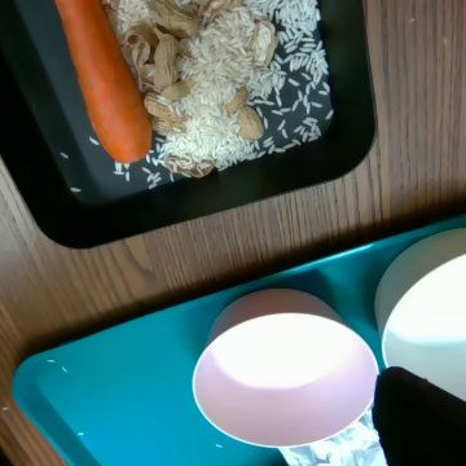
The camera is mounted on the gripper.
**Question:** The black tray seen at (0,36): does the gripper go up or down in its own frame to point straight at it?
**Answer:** Up.

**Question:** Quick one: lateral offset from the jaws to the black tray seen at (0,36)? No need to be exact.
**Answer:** 10 centimetres left.

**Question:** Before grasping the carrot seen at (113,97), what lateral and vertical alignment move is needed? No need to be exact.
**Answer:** 3 centimetres left, 4 centimetres up.

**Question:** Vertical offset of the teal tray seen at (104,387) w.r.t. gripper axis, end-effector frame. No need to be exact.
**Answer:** 20 centimetres down.

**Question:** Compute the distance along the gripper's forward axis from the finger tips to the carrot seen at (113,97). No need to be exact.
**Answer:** 15 centimetres.

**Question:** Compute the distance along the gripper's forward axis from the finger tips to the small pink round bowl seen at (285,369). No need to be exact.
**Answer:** 17 centimetres.

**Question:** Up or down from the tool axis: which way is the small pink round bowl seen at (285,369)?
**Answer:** Down.

